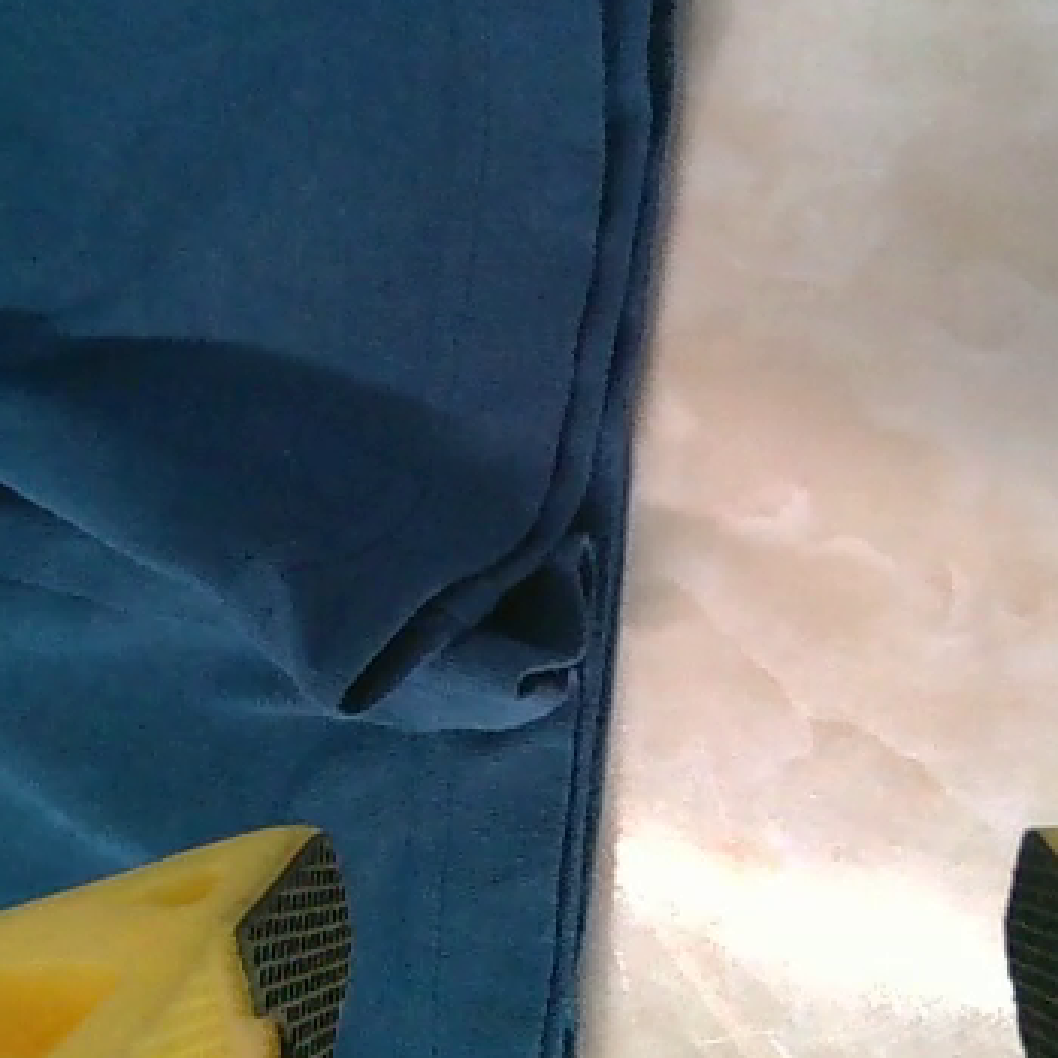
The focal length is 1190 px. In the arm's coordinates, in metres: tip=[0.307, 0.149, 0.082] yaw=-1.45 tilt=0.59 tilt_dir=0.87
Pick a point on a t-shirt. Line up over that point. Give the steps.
T-shirt: pixel (131, 306)
Where the gripper would land: (896, 686)
Gap right in the picture ~ -0.126 m
Gap up in the picture ~ 0.054 m
Picture right, in the arm's axes = (cos(yaw), sin(yaw)) = (cos(-1.45), sin(-1.45)) = (0.121, -0.993)
Picture up, in the arm's axes = (-sin(yaw), cos(yaw)) = (0.993, 0.121)
Move = gap right * picture right + gap up * picture up = -0.126 * (0.121, -0.993) + 0.054 * (0.993, 0.121) = (0.038, 0.132) m
New position = tip + move = (0.307, 0.149) + (0.038, 0.132) = (0.345, 0.281) m
Length of the move = sqrt(0.038**2 + 0.132**2) = 0.137 m
Lined up to begin with (within 0.02 m)? 0.137 >= 0.02, so no
